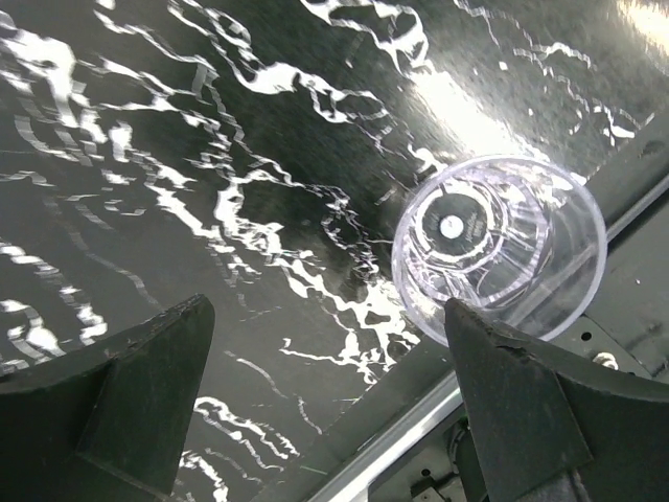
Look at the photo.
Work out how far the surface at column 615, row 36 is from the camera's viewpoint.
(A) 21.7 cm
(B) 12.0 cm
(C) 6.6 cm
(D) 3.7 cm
(A)

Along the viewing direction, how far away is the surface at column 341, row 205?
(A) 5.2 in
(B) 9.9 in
(B)

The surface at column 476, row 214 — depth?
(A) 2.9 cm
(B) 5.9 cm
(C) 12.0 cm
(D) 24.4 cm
(D)

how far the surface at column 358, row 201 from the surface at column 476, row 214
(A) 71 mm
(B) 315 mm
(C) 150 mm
(A)

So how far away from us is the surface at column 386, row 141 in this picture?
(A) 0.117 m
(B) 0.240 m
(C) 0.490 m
(B)

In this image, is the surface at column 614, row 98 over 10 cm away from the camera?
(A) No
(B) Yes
(B)

